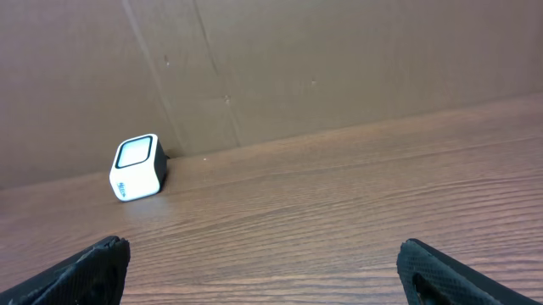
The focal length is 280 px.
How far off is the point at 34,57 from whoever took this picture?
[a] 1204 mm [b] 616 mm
b
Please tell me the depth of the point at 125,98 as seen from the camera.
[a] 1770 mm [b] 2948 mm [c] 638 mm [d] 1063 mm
c
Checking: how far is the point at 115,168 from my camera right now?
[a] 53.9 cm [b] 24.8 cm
a
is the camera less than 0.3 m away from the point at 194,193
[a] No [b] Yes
a
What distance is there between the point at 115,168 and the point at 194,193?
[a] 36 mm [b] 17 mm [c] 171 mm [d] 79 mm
c
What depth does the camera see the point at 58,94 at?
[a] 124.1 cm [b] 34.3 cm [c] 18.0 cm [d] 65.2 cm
d
